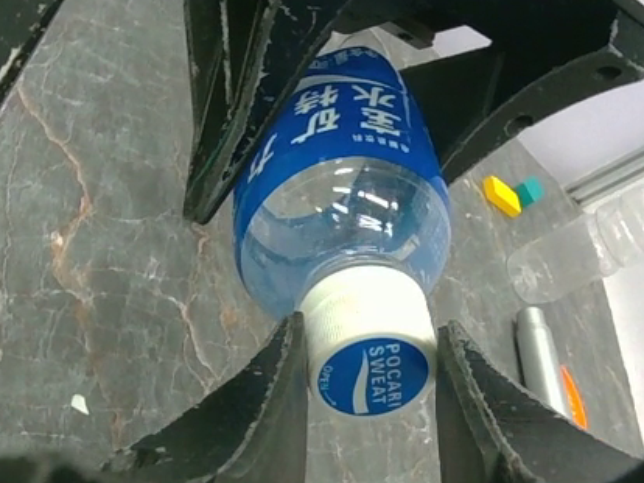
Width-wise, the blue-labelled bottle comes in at 5.6 centimetres.
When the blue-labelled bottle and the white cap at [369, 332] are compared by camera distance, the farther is the blue-labelled bottle.
